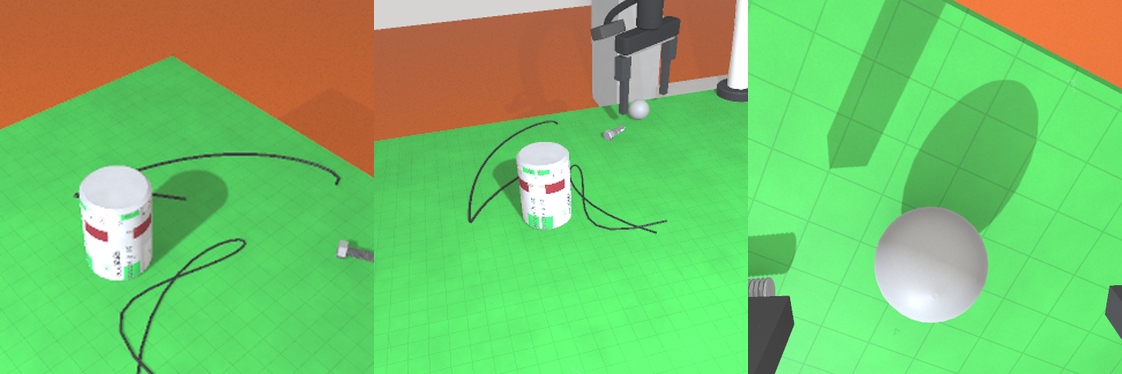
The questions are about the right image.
From this vantage point, how far off is the ball at (931,264)? [centimeters]
about 13.0 cm
How far back from the lens is the spot at (1098,136)? [centimeters]
about 16.2 cm
How much distance separates the camera from the spot at (1051,237)? [centimeters]
about 17.5 cm
What's the as-the-crow-flies distance from the ball at (931,264) to the spot at (1098,136)? [centimeters]
about 8.4 cm
Looking at this photo, is the spot at (833,102) or the spot at (1079,9) farther from where the picture was taken?
the spot at (1079,9)
Determine whether the spot at (911,5) or the spot at (1108,273) is closer to the camera.
the spot at (911,5)
